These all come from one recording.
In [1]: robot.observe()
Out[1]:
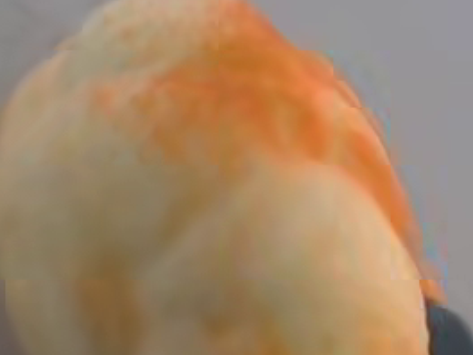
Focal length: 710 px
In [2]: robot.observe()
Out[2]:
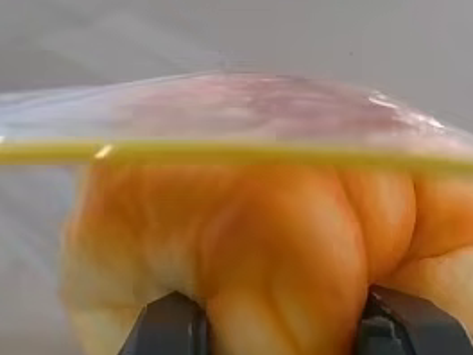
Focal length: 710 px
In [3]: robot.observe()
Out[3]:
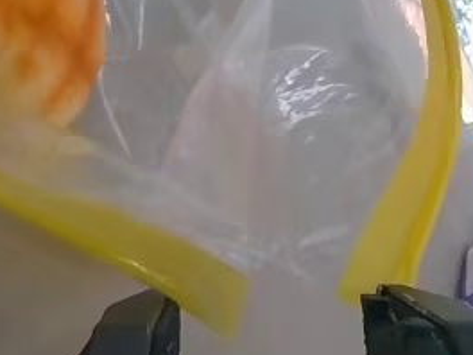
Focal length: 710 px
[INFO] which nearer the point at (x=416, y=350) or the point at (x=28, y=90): the point at (x=416, y=350)
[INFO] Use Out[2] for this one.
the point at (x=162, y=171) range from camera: 3.7 in
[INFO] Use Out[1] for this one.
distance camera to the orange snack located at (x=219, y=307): 2.1 in
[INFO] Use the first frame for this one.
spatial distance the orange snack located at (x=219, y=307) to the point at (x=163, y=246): 0.3 in
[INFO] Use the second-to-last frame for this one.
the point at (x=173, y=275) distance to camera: 3.5 in
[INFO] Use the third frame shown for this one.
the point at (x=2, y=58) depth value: 5.4 in
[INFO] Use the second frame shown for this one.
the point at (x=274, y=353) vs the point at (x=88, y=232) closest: the point at (x=274, y=353)
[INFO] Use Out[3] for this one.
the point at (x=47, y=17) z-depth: 5.4 in
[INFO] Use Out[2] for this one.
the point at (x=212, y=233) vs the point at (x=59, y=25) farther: the point at (x=59, y=25)
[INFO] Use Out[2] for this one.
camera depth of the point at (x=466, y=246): 3.8 in
